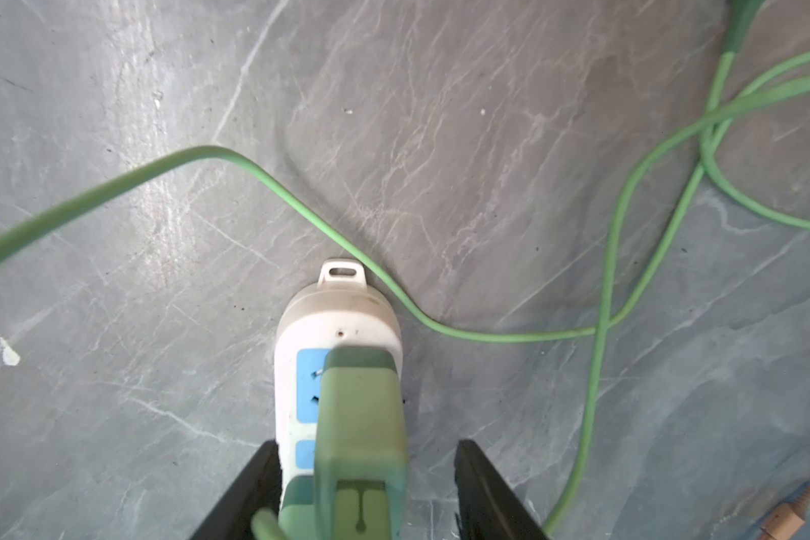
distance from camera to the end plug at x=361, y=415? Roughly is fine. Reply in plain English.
Approximately 11 centimetres.
